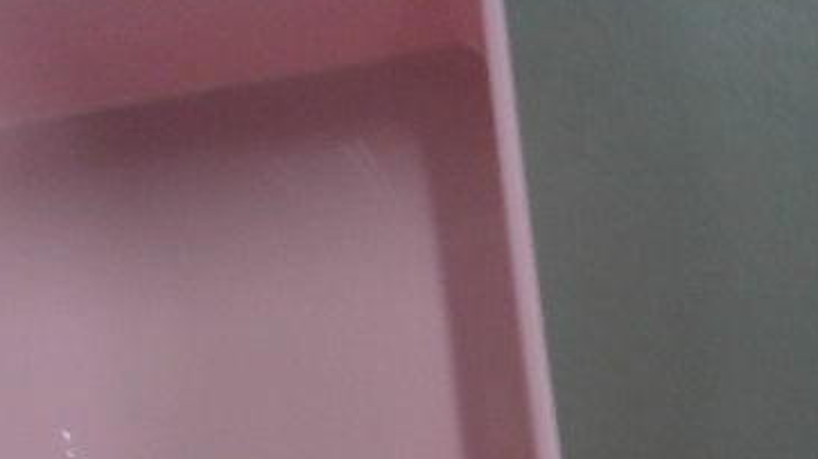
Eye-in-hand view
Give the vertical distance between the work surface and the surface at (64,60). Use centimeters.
It's 3.7 centimetres up.
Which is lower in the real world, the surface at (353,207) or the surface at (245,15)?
The surface at (353,207) is lower.
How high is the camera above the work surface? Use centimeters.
It's 32.2 centimetres up.
